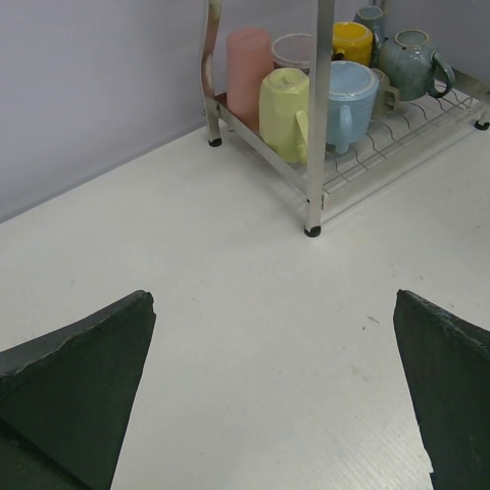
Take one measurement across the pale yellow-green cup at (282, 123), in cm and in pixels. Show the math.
Physical span ~ 12.0 cm
Endpoints: (282, 159), (284, 68)
Span in the image = sqrt((284 - 282)**2 + (159 - 68)**2) = 91 px
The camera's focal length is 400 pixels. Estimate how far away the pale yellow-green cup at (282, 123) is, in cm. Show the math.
Depth = focal length * physical span / span in the image = 400 * 12.0 / 91 = 52.7 cm
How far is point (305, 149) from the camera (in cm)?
55.0
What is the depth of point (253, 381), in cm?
43.4
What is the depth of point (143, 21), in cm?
58.5
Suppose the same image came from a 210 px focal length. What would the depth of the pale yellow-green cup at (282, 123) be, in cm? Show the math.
Depth = focal length * physical span / span in the image = 210 * 12.0 / 91 = 27.7 cm
